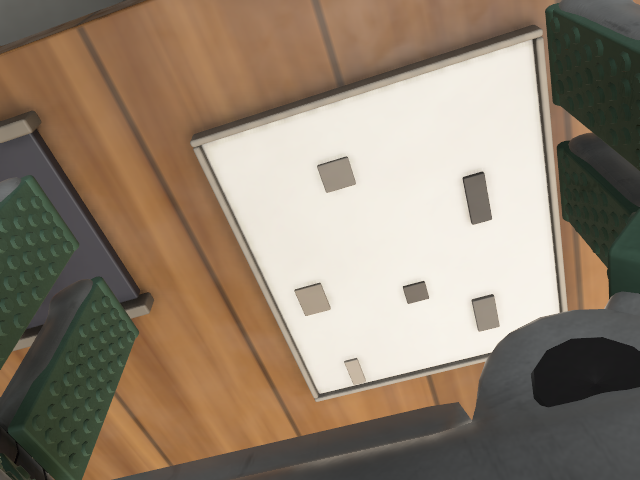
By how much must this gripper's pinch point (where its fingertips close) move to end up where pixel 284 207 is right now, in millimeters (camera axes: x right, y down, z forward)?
(-23, -13, 267)

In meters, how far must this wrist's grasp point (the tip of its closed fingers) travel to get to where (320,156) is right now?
0.250

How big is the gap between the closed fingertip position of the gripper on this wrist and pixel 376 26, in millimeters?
245

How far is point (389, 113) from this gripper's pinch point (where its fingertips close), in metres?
0.246

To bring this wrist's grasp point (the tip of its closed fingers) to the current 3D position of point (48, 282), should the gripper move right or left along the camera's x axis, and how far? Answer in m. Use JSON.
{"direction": "left", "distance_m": 0.056}

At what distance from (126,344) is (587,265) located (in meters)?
0.403

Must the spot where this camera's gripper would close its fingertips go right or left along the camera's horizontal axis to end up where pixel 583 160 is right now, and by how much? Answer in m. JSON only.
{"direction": "right", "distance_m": 0.057}

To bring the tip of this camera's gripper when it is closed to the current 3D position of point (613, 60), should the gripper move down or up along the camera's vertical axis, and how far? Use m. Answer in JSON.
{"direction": "up", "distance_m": 0.018}

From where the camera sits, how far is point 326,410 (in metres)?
0.533

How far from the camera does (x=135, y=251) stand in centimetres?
42.5

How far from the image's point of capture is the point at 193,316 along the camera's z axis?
0.462 meters

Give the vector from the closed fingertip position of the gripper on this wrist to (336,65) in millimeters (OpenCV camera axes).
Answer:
(13, -100, 223)

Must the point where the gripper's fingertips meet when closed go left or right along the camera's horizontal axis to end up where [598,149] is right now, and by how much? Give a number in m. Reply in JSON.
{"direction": "right", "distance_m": 0.060}

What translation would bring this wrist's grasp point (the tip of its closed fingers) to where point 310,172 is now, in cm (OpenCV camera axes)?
(-0.4, -3.6, 25.2)

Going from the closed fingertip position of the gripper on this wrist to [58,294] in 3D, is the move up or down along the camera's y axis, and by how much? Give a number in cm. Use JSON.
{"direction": "down", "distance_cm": 2.4}

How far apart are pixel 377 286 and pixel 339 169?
10.9 cm

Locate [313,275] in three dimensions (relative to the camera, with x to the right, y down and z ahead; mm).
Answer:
(-5, 28, 430)

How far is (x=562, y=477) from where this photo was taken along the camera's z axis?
3.2cm

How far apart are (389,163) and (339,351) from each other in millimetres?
180

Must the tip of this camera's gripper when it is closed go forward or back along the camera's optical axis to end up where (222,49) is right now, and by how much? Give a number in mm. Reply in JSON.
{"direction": "forward", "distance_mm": 215}
